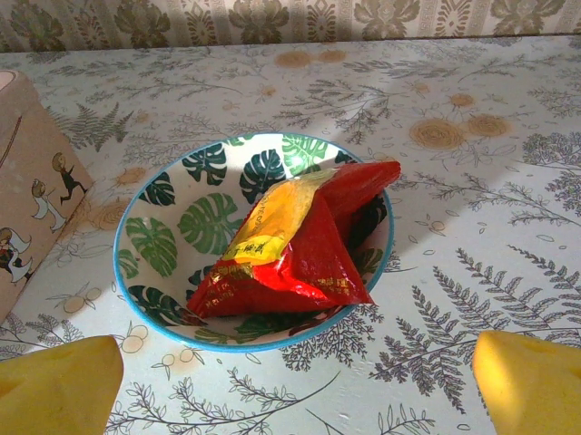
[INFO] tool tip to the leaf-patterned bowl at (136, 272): 9 centimetres
